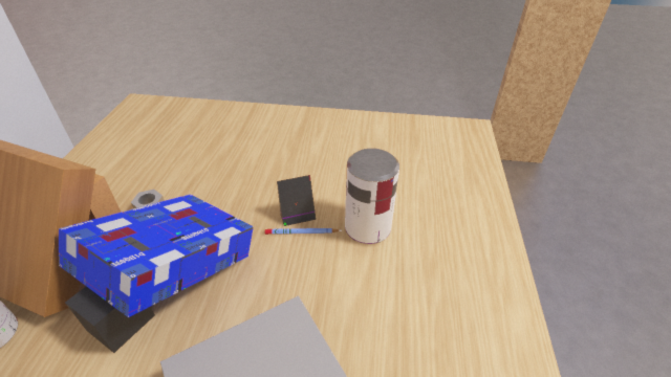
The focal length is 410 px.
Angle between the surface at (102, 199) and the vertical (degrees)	0
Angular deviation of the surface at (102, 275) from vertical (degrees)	25
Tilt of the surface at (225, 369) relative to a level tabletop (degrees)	0
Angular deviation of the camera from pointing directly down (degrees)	48
